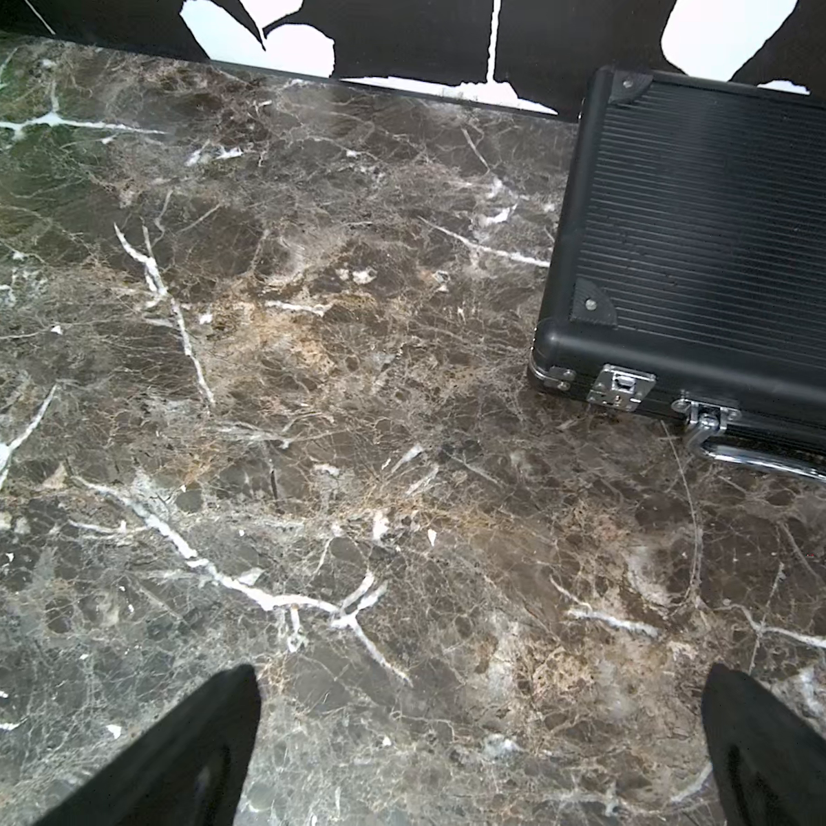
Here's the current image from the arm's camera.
Across and up/down, how far is the black case located at (820, 250) from where the TCP is pointing? Write numbers in words. Answer: Right by nineteen centimetres; up by five centimetres.
Along the tool's pointing axis, how far past the tip is the black case located at (820, 250)? Write numbers in words. Answer: Twenty-one centimetres.
